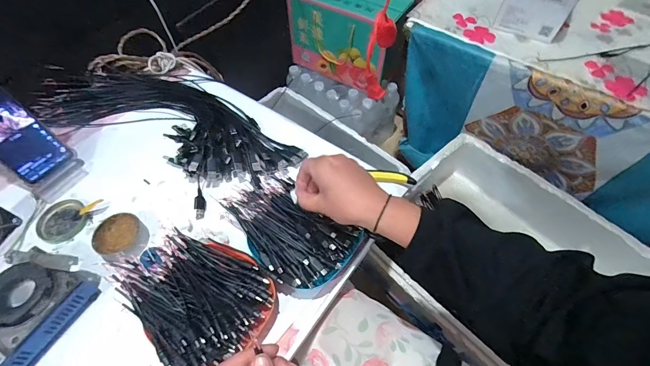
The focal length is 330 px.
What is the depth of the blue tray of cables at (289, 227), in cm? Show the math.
Edges: (220, 199), (333, 278)
Physical size ≈ 18.7 cm
Apparent size = sqrt((333 - 220)^2 + (278 - 199)^2) = 138 px
Depth = focal length * physical size / apparent size = 330 * 18.7 / 138 = 44.7 cm
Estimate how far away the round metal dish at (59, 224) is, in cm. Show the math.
Edges: (41, 239), (83, 203)
Physical size ≈ 8.2 cm
Apparent size = sqrt((83 - 41)^2 + (239 - 203)^2) = 55 px
Depth = focal length * physical size / apparent size = 330 * 8.2 / 55 = 49.2 cm
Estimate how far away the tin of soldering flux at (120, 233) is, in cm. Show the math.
Edges: (92, 236), (149, 236)
Physical size ≈ 8.1 cm
Apparent size = 149 - 92 = 57 px
Depth = focal length * physical size / apparent size = 330 * 8.1 / 57 = 46.9 cm
